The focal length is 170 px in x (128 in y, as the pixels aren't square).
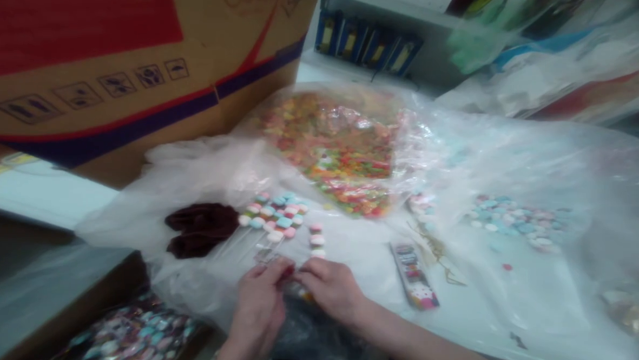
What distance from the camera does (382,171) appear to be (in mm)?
487

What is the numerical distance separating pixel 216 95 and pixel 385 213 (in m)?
0.490

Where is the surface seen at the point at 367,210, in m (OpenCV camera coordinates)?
(0.112, 0.096, 0.399)

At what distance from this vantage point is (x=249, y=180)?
1.087ft

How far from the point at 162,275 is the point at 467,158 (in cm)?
70.5

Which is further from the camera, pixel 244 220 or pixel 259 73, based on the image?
pixel 259 73

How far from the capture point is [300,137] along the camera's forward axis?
51.3 cm

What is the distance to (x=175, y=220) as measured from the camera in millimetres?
292

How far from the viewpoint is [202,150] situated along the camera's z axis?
13.66 inches

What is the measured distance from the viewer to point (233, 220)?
34.0 cm

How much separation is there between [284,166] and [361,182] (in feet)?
0.665

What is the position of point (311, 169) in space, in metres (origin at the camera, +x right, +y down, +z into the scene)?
(-0.020, -0.035, 0.451)

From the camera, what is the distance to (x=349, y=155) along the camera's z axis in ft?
1.665

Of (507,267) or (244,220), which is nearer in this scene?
(244,220)

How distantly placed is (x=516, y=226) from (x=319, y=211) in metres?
0.569

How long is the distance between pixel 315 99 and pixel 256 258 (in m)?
0.538

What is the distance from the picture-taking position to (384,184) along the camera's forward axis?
41.7 centimetres

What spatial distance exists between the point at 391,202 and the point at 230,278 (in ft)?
1.212

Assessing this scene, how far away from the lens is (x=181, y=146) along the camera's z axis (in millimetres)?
336

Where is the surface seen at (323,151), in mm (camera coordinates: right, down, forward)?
(14, -109, 520)

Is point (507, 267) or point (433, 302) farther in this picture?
point (507, 267)
